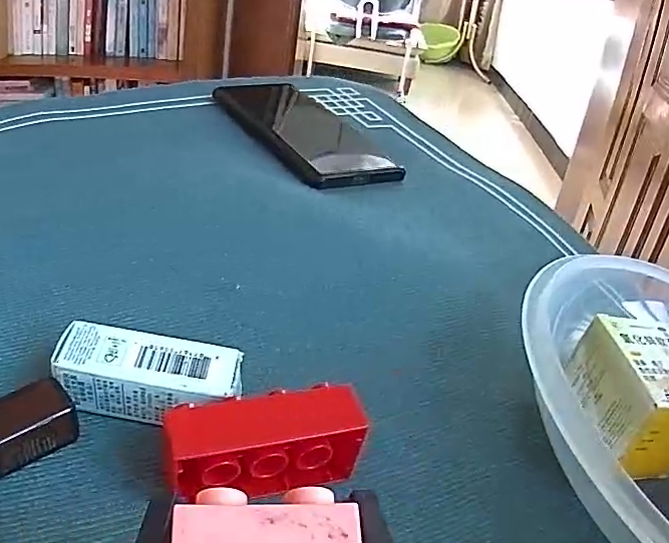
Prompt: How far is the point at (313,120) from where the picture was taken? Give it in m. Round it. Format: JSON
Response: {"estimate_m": 0.46}

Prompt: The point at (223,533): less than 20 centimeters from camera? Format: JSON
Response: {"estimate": true}

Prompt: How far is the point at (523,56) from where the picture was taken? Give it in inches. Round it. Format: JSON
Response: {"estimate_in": 152}

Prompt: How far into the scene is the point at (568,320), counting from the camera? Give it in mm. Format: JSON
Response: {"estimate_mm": 267}

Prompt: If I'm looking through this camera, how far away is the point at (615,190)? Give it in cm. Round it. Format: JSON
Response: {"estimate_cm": 107}

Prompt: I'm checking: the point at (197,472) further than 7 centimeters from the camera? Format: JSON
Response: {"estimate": true}

